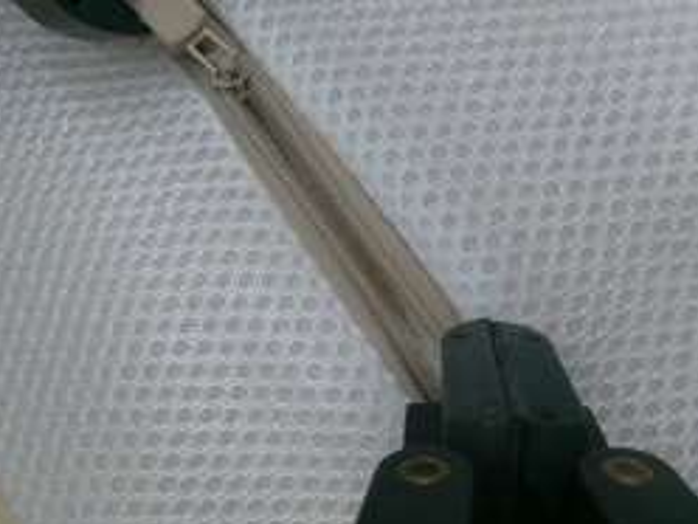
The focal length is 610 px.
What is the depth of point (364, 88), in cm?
12.2
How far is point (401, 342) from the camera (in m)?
0.11
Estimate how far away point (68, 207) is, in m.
0.13
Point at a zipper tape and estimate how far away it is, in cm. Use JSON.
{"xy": [336, 238], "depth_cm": 11.9}
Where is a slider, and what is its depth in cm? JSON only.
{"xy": [209, 52], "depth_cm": 12.6}
